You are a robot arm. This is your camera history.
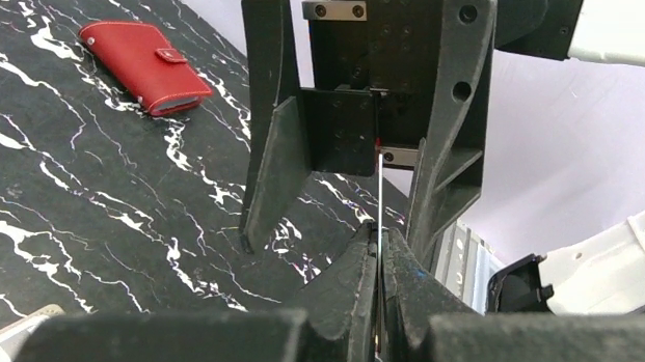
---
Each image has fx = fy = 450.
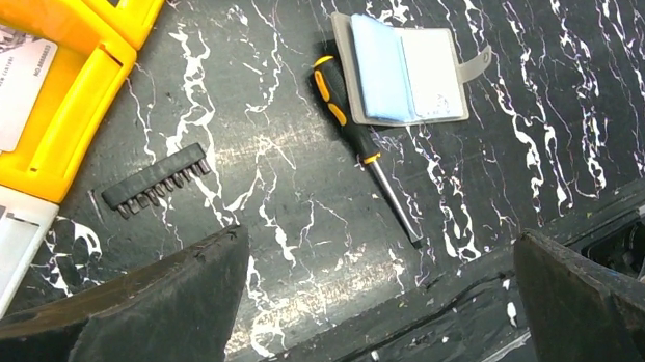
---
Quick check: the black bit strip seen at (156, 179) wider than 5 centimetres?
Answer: no
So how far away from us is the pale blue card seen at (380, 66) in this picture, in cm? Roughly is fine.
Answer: 42
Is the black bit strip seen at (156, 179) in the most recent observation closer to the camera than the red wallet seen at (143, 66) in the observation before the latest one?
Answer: yes
